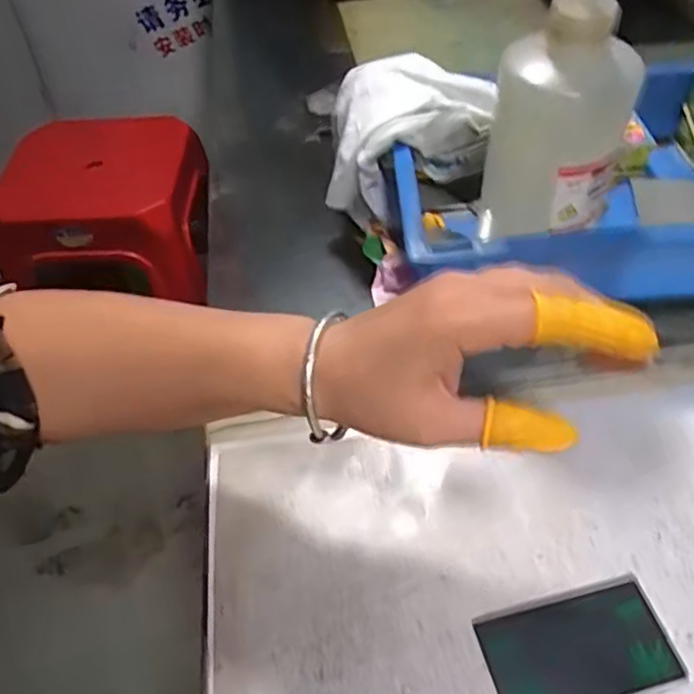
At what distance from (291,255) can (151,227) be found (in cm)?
61.6

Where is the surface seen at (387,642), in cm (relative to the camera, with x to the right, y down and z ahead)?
(1.9, 14.0, 31.1)

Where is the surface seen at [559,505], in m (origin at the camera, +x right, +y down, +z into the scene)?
(0.115, 0.085, 0.353)

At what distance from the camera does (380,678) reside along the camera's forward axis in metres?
0.300

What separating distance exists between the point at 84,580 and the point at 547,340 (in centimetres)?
115.9

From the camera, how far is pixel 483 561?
337mm

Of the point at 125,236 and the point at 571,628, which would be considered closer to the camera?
the point at 571,628

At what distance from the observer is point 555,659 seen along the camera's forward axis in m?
0.304

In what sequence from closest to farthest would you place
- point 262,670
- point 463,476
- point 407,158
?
1. point 262,670
2. point 463,476
3. point 407,158

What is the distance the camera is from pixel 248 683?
0.299 meters

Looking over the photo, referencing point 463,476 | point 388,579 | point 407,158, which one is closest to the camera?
point 388,579

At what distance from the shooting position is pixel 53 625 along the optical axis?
3.755 ft

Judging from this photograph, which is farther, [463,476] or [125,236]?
[125,236]

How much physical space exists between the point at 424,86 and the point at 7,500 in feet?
3.524

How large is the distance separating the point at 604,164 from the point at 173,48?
1323 mm

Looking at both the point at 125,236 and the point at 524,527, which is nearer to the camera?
the point at 524,527

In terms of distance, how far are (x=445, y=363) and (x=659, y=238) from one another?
20.0 cm

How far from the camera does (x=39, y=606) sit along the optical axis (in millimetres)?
1150

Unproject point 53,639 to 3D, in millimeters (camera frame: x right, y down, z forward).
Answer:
(-509, 507, 1138)

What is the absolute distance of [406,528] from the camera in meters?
0.351

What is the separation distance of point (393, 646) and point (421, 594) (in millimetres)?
30

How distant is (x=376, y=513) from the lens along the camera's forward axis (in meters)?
0.357

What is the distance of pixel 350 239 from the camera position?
20.29 inches
